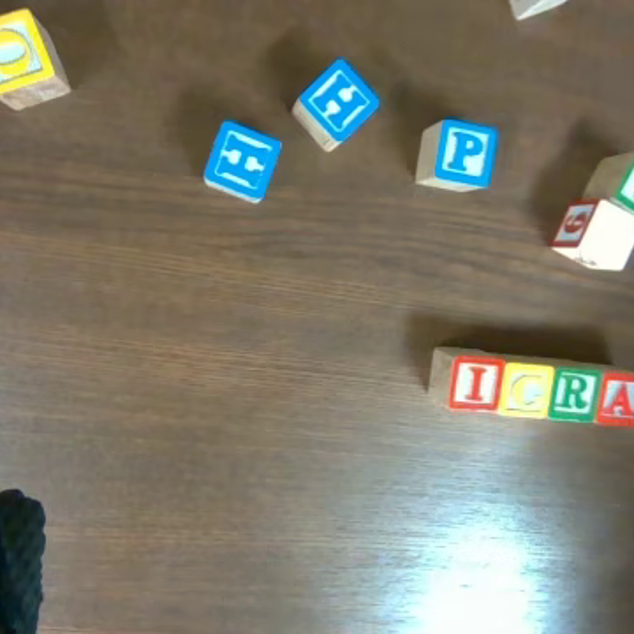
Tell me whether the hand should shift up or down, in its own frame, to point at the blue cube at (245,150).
up
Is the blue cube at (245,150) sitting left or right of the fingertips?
left
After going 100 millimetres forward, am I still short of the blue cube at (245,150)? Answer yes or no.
yes
